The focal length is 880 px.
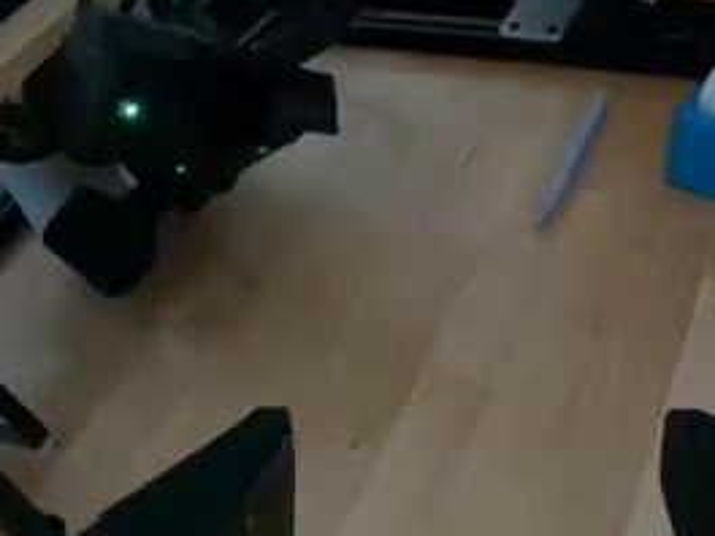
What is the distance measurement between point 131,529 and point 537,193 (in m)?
0.519

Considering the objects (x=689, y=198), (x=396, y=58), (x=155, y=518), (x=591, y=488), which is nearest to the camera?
(x=155, y=518)

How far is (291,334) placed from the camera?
52.7cm

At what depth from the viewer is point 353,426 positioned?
0.471 m

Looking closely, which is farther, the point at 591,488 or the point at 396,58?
the point at 396,58

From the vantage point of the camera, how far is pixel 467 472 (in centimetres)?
43.7

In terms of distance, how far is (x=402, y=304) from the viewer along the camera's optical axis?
524 millimetres

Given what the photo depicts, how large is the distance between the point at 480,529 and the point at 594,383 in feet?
0.335

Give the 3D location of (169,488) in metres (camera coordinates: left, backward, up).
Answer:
(0.017, -0.081, -0.020)

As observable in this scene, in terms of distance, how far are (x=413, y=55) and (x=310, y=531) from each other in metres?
0.418

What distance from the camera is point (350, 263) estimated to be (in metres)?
0.558

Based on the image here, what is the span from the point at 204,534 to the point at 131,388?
47.2cm

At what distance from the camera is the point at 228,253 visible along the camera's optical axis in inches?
23.26

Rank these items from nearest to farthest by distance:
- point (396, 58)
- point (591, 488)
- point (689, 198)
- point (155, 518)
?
point (155, 518) → point (591, 488) → point (689, 198) → point (396, 58)

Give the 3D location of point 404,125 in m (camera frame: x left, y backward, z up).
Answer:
(-0.036, -0.647, 0.104)

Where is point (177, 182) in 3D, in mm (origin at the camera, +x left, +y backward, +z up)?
(107, -531, 51)

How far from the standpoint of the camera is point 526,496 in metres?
0.421

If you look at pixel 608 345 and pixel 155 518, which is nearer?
pixel 155 518

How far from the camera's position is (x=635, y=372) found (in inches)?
18.01

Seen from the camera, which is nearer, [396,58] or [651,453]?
[651,453]

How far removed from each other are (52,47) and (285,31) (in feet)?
0.503

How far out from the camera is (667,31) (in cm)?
63.1

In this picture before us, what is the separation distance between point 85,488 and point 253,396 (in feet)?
0.338
